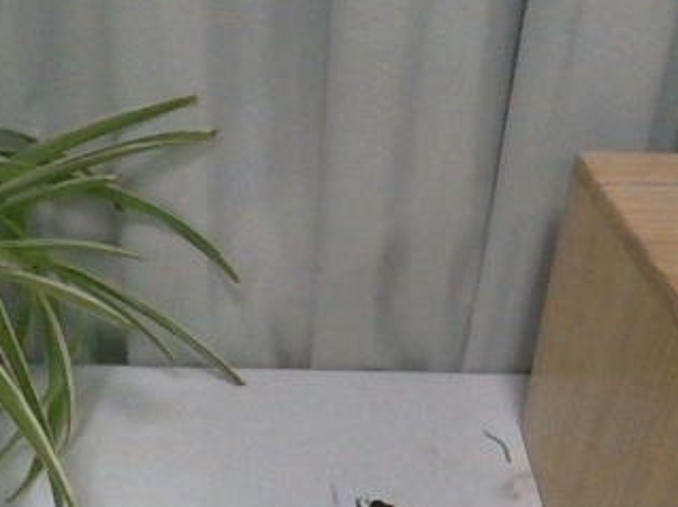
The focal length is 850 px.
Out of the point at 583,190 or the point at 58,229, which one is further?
the point at 58,229

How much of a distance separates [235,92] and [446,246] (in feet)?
0.59

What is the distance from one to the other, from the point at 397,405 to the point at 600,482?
0.21 m

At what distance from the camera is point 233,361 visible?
0.66 meters

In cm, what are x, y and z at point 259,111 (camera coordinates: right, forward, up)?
(-5.3, 56.4, 9.2)

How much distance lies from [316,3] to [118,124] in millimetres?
146

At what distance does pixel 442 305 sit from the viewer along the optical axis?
0.64m

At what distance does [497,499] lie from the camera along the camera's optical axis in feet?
1.78

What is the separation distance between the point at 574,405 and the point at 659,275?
130 mm

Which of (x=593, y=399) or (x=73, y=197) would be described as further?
(x=73, y=197)

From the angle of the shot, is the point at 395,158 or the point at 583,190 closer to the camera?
the point at 583,190

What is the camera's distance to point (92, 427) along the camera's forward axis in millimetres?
580

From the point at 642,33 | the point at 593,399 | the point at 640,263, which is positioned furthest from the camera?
the point at 642,33

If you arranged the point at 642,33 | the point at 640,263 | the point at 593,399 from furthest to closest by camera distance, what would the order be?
the point at 642,33
the point at 593,399
the point at 640,263

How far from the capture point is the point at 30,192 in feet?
1.76

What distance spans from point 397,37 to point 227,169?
5.57 inches

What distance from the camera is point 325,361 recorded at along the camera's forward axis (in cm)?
65.8

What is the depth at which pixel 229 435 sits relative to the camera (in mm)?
584

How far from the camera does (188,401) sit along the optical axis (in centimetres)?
61.4

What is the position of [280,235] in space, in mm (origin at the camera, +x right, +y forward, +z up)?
(-42, 608, 12)

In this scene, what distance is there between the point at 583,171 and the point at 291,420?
0.862 ft

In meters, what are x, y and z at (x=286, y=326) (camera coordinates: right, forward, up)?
(-0.040, 0.646, -0.056)

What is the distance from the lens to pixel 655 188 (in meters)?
0.47
